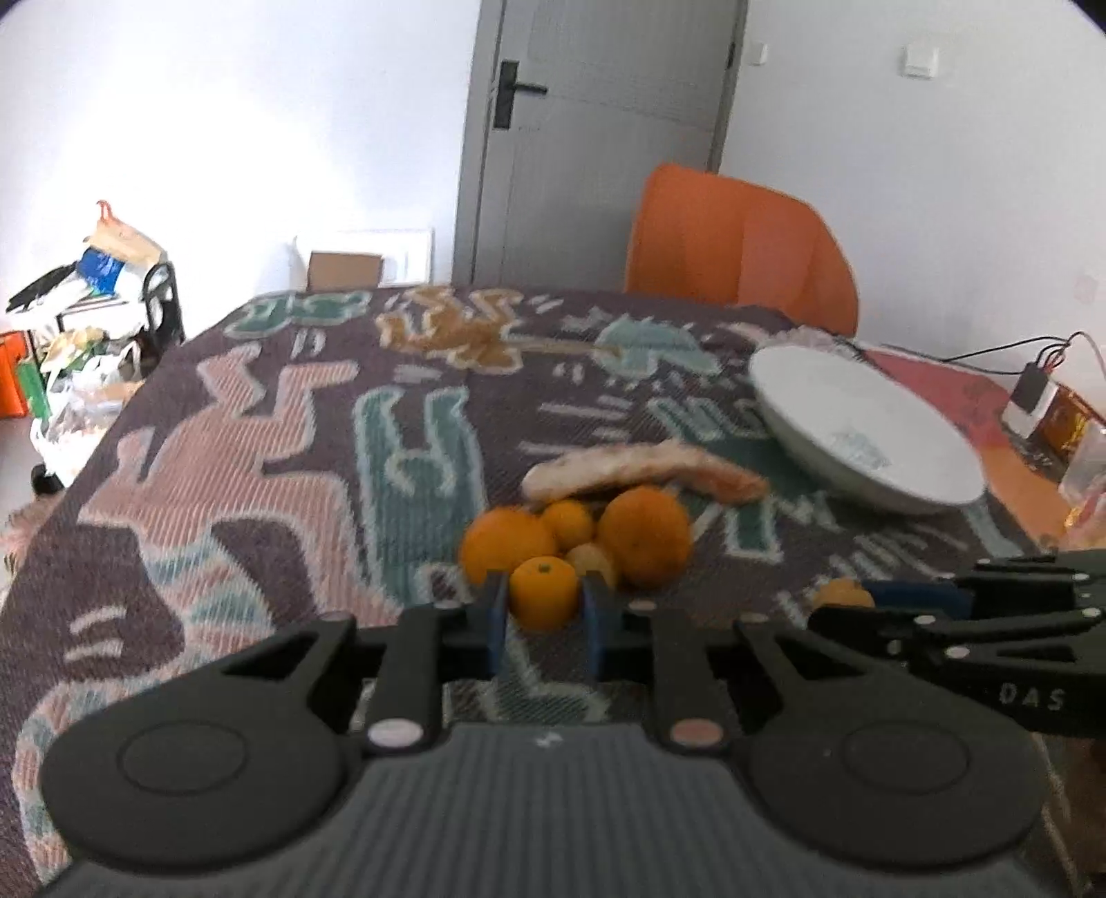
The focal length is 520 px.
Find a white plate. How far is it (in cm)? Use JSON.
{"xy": [838, 416], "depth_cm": 37.3}
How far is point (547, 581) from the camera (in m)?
0.133
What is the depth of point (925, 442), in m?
0.339
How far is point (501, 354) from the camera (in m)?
0.378
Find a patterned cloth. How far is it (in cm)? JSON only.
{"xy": [309, 459], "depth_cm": 25.4}
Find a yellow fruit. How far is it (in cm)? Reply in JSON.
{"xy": [543, 584], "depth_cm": 13.2}
